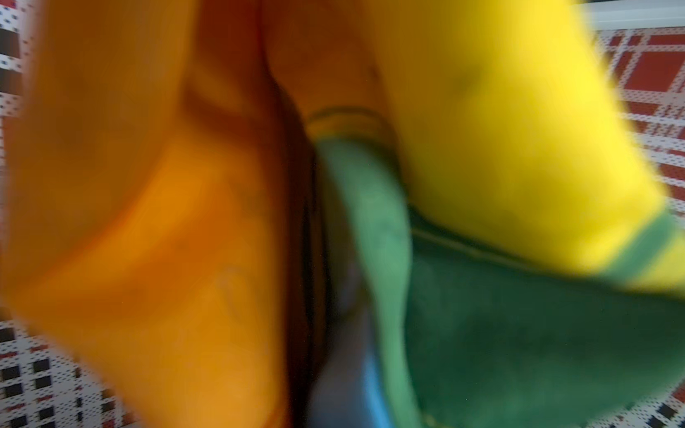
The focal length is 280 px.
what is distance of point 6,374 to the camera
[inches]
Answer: ~14.4in
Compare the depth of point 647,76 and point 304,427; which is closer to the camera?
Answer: point 304,427
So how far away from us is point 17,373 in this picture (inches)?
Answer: ~14.7in
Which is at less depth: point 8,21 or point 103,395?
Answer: point 8,21
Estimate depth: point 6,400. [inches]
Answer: ~14.9in
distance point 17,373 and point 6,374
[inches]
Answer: ~0.4in
